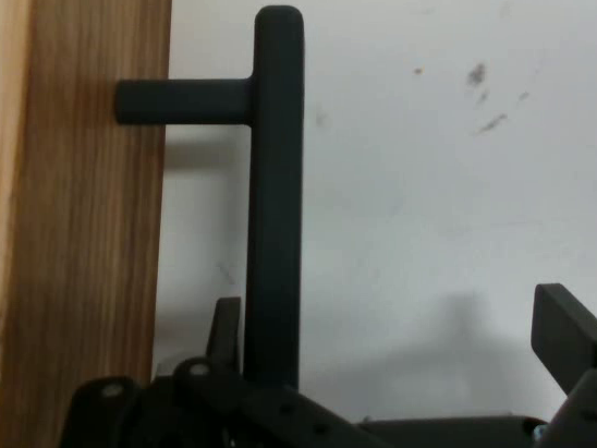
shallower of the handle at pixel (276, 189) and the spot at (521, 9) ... The handle at pixel (276, 189).
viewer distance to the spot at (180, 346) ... 0.236 m.
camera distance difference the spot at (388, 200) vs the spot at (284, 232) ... 0.064 m.
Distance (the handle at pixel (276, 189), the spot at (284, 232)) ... 0.012 m.
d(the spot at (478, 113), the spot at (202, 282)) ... 0.119 m.
